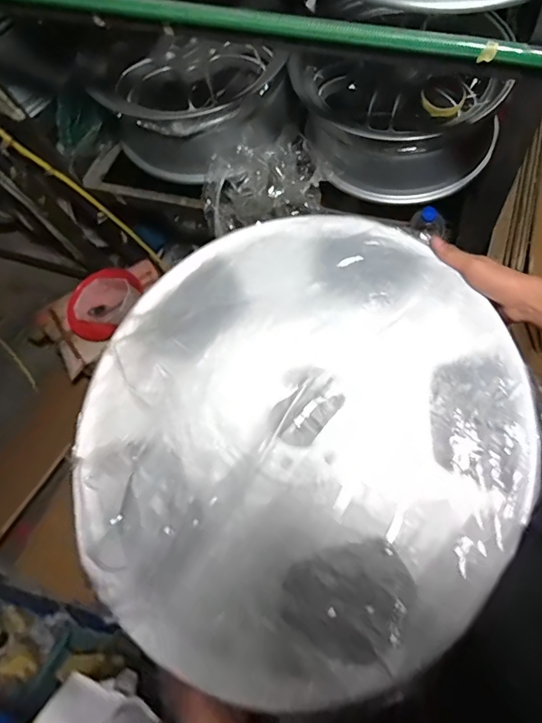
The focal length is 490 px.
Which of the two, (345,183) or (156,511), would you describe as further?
(345,183)

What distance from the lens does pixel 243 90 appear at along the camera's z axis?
954mm

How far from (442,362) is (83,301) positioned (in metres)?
1.207

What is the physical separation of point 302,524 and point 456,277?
32.1 centimetres

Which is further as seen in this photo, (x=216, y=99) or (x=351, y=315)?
(x=216, y=99)

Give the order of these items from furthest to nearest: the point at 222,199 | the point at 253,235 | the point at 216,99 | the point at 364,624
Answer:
the point at 222,199, the point at 216,99, the point at 253,235, the point at 364,624

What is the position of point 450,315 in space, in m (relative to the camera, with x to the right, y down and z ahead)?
(0.215, -0.055, 0.565)

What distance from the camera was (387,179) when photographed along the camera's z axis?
0.974 meters

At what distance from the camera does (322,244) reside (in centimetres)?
61.6

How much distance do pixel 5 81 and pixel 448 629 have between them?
136.3 centimetres

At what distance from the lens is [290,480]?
1.832 ft

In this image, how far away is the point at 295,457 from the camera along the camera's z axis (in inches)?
22.21

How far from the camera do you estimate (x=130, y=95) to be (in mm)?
1033

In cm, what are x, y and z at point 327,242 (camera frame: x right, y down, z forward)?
(7.5, -15.6, 61.5)

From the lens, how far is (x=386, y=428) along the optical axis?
56.4 cm

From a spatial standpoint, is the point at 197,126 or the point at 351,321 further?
the point at 197,126

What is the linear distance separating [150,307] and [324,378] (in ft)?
0.767

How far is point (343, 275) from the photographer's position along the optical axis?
1.932ft

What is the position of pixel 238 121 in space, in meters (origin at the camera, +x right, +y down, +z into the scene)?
(-0.072, -0.521, 0.996)

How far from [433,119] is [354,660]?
2.663ft

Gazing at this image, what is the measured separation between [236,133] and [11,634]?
129.5 cm

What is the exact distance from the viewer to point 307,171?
43.05 inches

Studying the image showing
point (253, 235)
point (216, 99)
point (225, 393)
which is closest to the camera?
point (225, 393)
